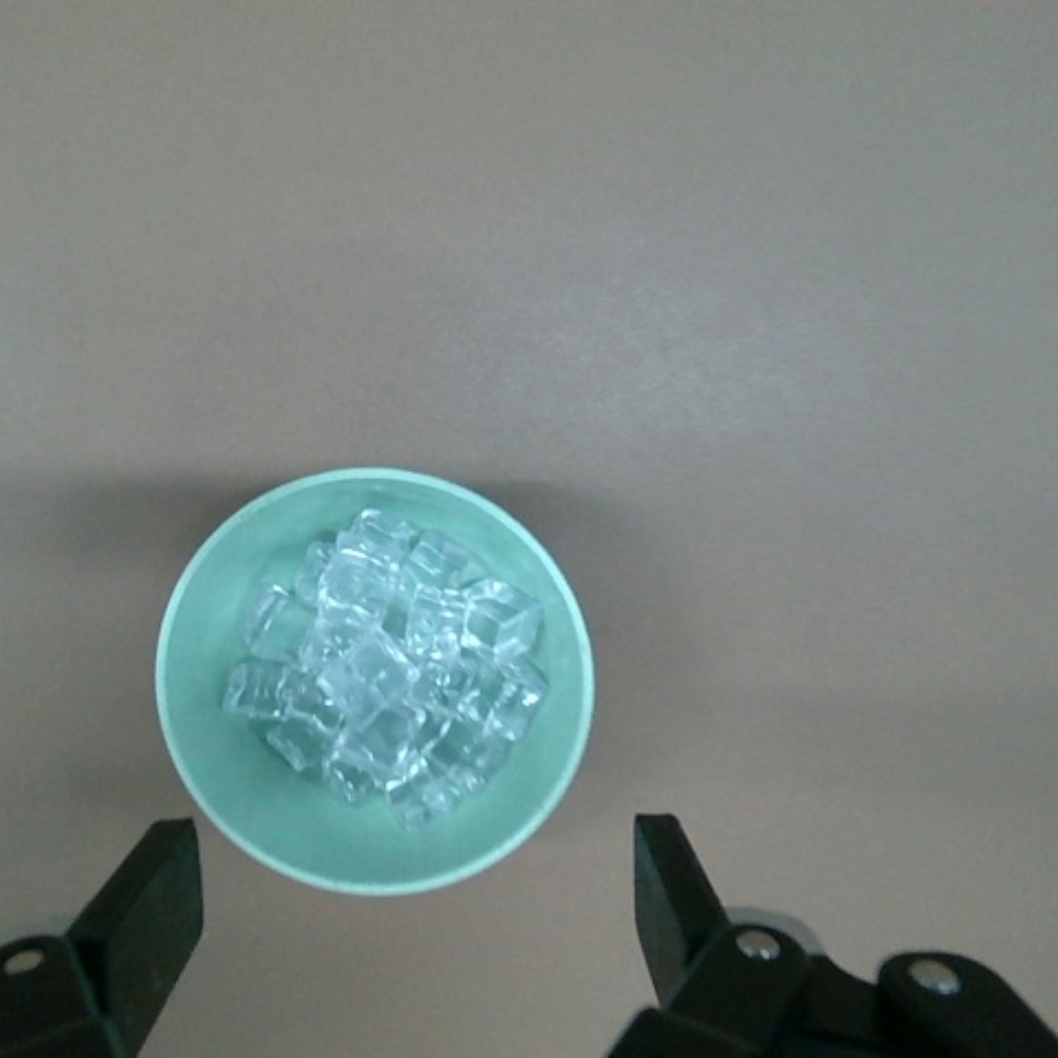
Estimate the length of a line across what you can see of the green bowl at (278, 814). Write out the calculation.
True size ≈ 13.6 cm
Edges: (157, 682), (591, 682)
Apparent size = 591 - 157 = 434 px
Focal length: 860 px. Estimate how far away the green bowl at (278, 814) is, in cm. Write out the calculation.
Depth = focal length × true size / apparent size = 860 × 13.6 / 434 = 26.9 cm
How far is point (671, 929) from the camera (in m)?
0.120
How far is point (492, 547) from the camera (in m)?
0.279
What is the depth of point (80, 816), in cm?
32.3
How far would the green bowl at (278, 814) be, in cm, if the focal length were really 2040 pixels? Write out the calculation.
Depth = focal length × true size / apparent size = 2040 × 13.6 / 434 = 63.9 cm
